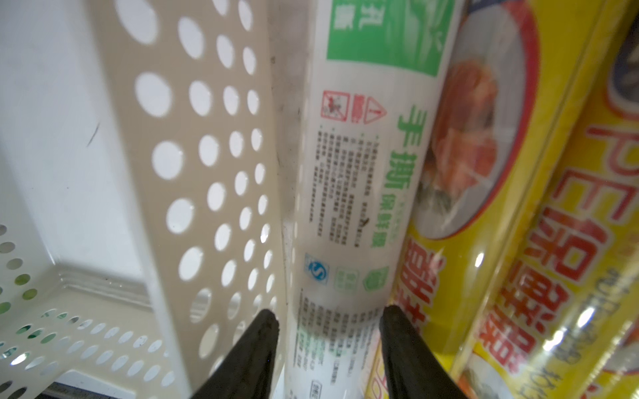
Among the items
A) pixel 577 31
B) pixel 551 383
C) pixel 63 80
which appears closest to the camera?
pixel 577 31

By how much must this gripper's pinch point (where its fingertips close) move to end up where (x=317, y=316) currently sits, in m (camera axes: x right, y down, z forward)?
(-0.002, -0.005, -0.003)

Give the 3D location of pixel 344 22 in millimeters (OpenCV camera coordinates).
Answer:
(7, -44, 61)

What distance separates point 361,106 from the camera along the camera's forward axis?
0.216 ft

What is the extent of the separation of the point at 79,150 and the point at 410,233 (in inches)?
8.66

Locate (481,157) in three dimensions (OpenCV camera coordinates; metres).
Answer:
(0.051, -0.012, 0.071)

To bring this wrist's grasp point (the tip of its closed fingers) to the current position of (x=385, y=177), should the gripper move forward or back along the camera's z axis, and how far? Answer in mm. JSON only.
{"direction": "back", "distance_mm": 23}

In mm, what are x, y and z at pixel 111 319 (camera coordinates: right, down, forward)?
(-172, 95, 184)

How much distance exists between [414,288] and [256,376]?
0.212 ft

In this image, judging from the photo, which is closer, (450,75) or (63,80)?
(450,75)

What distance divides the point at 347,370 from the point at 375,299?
36 millimetres

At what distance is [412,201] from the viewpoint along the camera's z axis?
0.08 metres

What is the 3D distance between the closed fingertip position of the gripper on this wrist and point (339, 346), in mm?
11

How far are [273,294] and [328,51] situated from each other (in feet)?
0.40

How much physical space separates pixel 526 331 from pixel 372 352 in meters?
0.06

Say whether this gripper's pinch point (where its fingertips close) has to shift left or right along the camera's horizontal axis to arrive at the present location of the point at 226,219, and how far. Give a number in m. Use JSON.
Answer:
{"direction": "left", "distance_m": 0.040}

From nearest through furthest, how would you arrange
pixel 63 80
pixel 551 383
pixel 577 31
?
pixel 577 31 → pixel 551 383 → pixel 63 80

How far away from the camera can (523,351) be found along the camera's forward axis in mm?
82

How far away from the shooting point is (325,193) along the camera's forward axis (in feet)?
0.25

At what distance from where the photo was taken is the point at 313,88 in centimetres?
7.0

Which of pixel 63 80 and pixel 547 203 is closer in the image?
pixel 547 203

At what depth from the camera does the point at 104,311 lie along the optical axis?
7.47 inches

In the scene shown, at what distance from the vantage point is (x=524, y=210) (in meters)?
0.07

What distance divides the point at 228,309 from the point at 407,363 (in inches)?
2.88

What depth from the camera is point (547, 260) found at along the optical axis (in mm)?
74

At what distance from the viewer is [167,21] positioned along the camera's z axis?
60 mm
